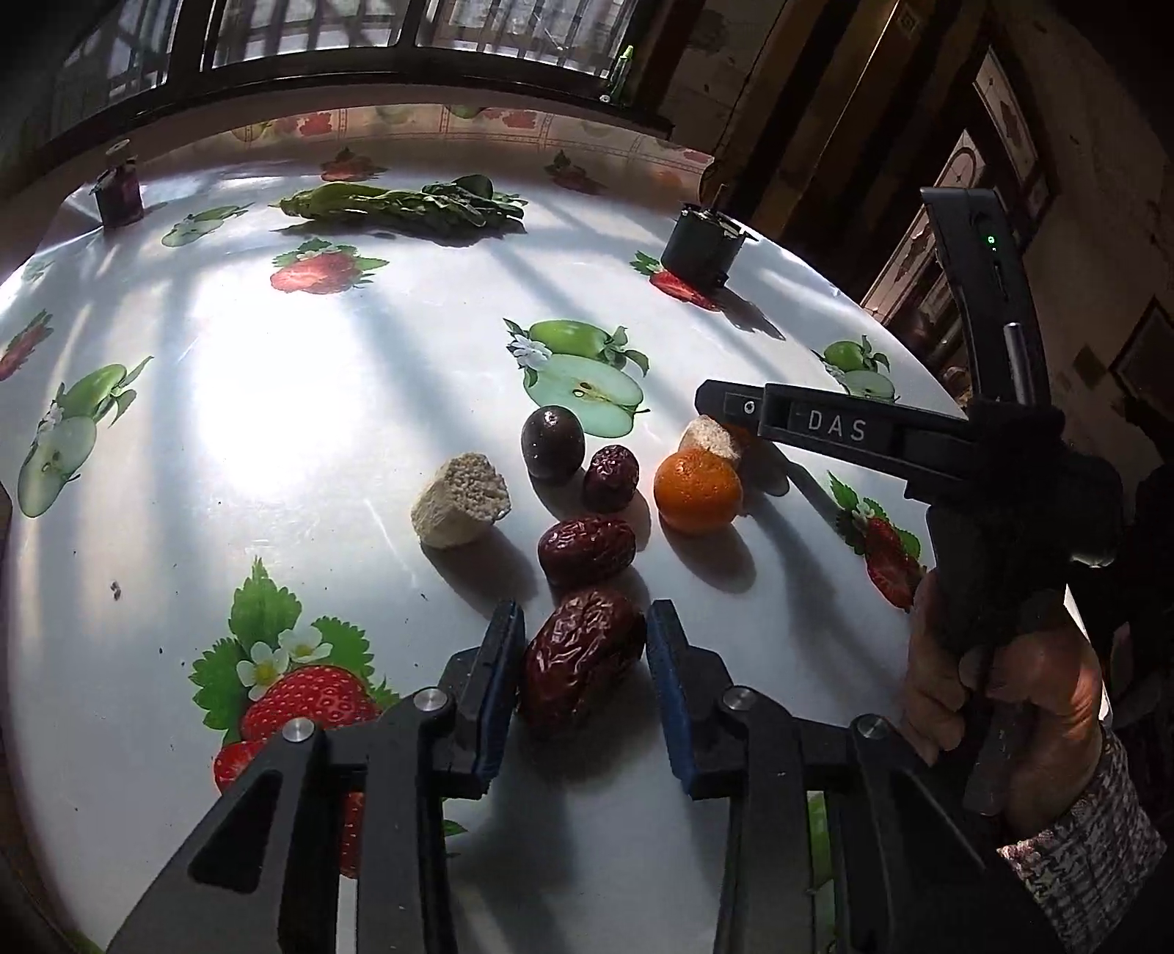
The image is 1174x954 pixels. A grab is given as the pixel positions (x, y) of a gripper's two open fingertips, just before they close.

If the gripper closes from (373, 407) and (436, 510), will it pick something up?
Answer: No

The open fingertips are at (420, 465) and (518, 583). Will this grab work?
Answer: Yes

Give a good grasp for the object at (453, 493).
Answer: [[424, 475], [509, 572]]

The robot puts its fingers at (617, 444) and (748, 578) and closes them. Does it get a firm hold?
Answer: No

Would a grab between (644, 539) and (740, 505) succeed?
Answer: Yes

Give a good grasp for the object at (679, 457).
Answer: [[654, 456], [721, 557]]

